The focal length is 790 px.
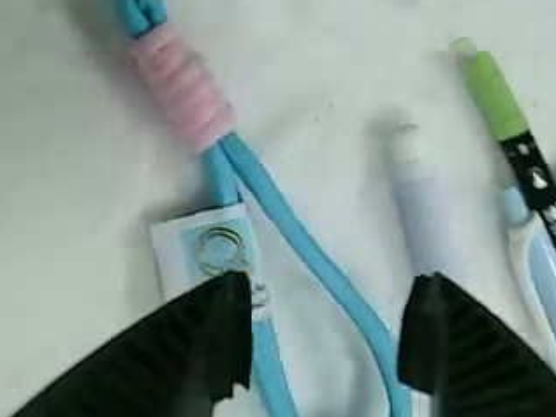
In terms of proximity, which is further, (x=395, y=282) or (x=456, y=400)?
(x=395, y=282)

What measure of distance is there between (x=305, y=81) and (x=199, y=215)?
0.049 meters

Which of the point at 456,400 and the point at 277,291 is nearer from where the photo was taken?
the point at 456,400

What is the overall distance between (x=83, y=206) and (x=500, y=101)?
12.6 centimetres

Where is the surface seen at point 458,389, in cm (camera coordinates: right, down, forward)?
(2.4, 2.4, 10.4)

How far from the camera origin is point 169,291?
0.197 meters

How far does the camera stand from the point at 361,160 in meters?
0.222

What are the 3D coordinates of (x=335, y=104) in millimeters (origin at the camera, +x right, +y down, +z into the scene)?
(16, -29, 220)

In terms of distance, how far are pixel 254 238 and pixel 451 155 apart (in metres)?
0.069

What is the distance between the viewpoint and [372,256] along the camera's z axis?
221mm

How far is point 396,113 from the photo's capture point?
0.228 meters

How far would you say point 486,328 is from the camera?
0.385 feet

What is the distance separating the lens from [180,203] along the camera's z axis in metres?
0.201

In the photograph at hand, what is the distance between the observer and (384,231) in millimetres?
223

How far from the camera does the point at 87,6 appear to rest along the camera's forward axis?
19.6 centimetres

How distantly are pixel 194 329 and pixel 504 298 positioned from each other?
0.475 feet

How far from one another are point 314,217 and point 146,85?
0.056 meters

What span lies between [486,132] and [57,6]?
0.424 ft

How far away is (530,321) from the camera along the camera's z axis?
0.242 meters

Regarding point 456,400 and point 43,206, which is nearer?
point 456,400

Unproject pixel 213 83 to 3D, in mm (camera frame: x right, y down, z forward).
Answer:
(-16, -32, 200)
